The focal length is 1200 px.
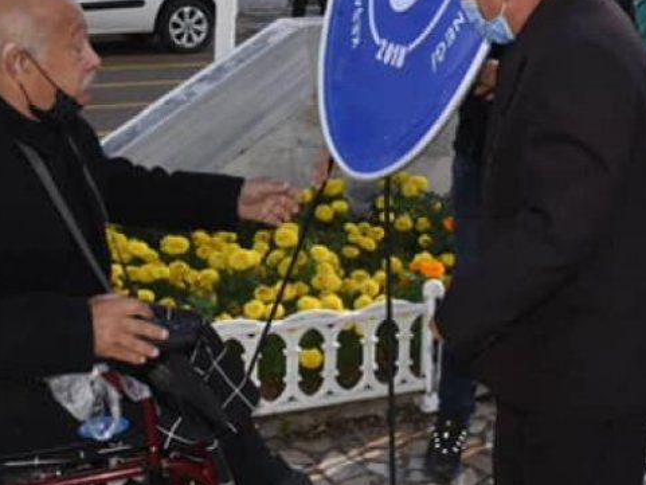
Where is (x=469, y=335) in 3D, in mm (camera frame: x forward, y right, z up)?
(2566, 314, -198)

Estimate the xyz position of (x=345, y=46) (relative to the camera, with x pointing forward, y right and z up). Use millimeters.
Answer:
(3244, 63, 534)

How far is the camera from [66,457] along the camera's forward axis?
118 inches

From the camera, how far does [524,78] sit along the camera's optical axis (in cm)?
256

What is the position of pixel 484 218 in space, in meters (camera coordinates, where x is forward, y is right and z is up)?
(2.77, 0.38, 0.06)

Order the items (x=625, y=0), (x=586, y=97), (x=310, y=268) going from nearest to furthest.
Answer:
(x=586, y=97)
(x=625, y=0)
(x=310, y=268)

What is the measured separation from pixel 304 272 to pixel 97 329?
245cm

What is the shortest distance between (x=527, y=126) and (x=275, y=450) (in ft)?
7.71

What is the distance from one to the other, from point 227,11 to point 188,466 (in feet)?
14.8

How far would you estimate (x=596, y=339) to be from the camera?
8.55ft

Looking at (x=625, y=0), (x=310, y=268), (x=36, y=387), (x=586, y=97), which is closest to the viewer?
(x=586, y=97)

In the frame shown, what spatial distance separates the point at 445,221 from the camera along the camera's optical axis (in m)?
5.78

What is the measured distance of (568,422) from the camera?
269cm

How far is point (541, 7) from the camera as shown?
2612 mm

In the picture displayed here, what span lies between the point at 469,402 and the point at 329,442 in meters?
0.63

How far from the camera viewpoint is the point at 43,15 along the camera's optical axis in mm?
2817

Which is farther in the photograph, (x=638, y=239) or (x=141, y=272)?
(x=141, y=272)

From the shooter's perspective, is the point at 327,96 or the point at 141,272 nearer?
the point at 327,96

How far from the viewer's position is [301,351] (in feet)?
15.1

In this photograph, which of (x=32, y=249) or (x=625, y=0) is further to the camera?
(x=625, y=0)

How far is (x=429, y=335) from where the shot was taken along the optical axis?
4785 mm

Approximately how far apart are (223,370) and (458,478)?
155 centimetres

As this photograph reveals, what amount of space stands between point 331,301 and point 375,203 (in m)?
1.37
